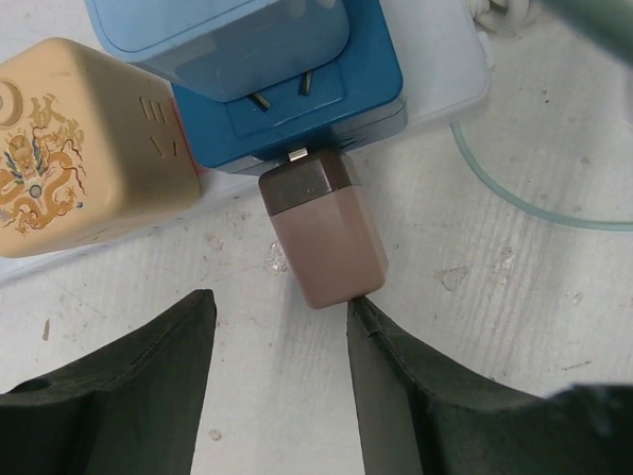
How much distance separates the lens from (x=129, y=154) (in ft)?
0.468

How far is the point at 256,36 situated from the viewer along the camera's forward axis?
0.307ft

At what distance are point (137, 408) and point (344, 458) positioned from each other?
0.558 feet

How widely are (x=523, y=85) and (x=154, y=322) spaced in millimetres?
172

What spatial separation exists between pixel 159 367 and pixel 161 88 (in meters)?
0.126

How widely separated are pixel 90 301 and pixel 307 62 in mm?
189

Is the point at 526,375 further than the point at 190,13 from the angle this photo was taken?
Yes

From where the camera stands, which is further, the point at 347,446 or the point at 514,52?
the point at 347,446

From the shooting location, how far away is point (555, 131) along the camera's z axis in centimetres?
19.4

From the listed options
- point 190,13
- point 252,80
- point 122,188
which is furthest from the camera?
point 122,188

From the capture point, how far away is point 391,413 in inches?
2.99

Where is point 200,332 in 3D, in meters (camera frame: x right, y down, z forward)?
(-0.033, 0.027, 0.128)

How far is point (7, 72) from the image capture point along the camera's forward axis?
0.134m

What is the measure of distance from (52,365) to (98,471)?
22.1cm

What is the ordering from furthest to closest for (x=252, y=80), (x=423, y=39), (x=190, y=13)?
(x=423, y=39) > (x=252, y=80) > (x=190, y=13)

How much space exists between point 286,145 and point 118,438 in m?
0.085

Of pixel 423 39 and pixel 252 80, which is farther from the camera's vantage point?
pixel 423 39

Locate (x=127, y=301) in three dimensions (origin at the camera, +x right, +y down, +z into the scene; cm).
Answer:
(-9.9, 3.3, 23.5)

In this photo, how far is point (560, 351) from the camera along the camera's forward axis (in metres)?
0.201

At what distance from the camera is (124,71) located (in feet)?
0.507

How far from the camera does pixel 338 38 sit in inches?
4.27

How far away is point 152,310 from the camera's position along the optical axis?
23.3 cm

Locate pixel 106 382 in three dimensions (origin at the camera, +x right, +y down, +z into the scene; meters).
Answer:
(-0.035, 0.024, 0.074)
